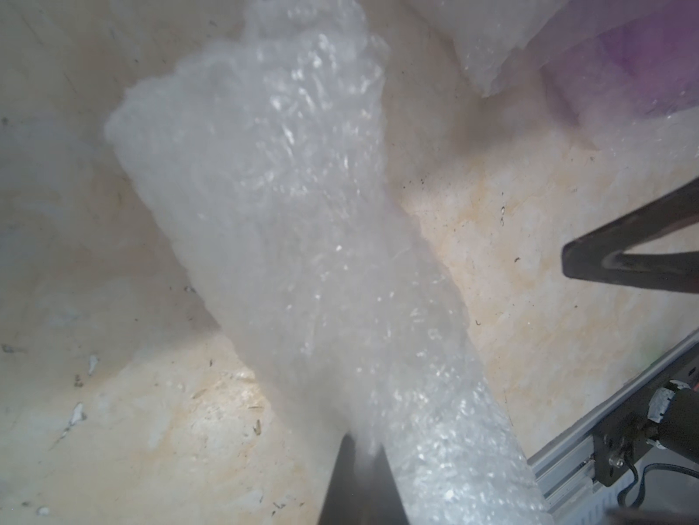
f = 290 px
> How far off is the point at <537, 321> from whoever took this picture? I need it in inches.
9.2 inches
> Please compute the straight-line distance between the point at <537, 321> and the point at <127, 455>. I need it in inches.
10.8 inches
> Does the point at <19, 341> appear closer to the camera than the point at <647, 176> in this picture? True or false?
true
> When you look at this photo, can you tell me which of the two, the point at <603, 408> or the point at <57, 420>, is positioned farther away from the camera that took it?
the point at <603, 408>
> Distance of the point at <19, 341> relative to the point at <647, 176>? I need it in inches.
17.0 inches
> What is the depth value of the point at <48, 437>? I need it in inches.
4.7 inches
> Give an estimate of the distance between the point at <603, 408> and the point at <48, 437>. I need it in inches.
16.5 inches
> How far away does the point at <127, 455> sit from the point where this was shot? I need it in inches.
5.2 inches
